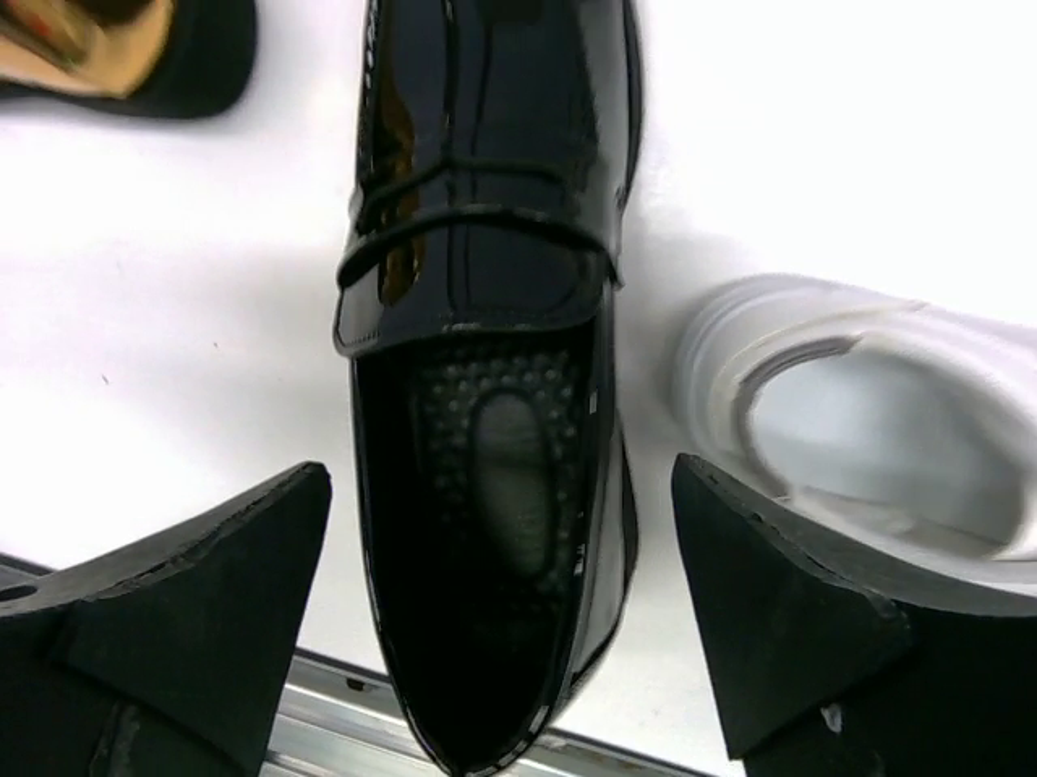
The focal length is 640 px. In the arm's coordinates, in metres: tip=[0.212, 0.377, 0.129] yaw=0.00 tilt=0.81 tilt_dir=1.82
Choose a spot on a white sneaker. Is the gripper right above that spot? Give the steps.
White sneaker: at (872, 411)
Where the gripper would land: (576, 417)
Error right in the picture ≈ 0.103 m
Error up in the picture ≈ 0.005 m
Picture right, in the arm's axes = (cos(yaw), sin(yaw)) = (cos(0.00), sin(0.00)) = (1.000, 0.000)
Picture up, in the arm's axes = (-sin(yaw), cos(yaw)) = (0.000, 1.000)
Move = error right × picture right + error up × picture up = 0.103 × (1.000, 0.000) + 0.005 × (0.000, 1.000) = (0.103, 0.005) m
Target = tip + move = (0.212, 0.377) + (0.103, 0.005) = (0.315, 0.382) m
Length of the move = √(0.103² + 0.005²) = 0.103 m
Lined up (within 0.02 m)? 0.103 ≥ 0.02, so no
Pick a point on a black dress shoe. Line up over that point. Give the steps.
Black dress shoe: at (498, 144)
Where the gripper would land: (576, 417)
Error right in the picture ≈ -0.007 m
Error up in the picture ≈ 0.083 m
Picture right, in the arm's axes = (cos(yaw), sin(yaw)) = (cos(0.00), sin(0.00)) = (1.000, 0.000)
Picture up, in the arm's axes = (-sin(yaw), cos(yaw)) = (0.000, 1.000)
Move = error right × picture right + error up × picture up = -0.007 × (1.000, 0.000) + 0.083 × (0.000, 1.000) = (-0.007, 0.083) m
Target = tip + move = (0.212, 0.377) + (-0.007, 0.083) = (0.205, 0.460) m
Length of the move = √((-0.007)² + 0.083²) = 0.083 m
Lined up already (within 0.02 m)? 0.083 ≥ 0.02, so no
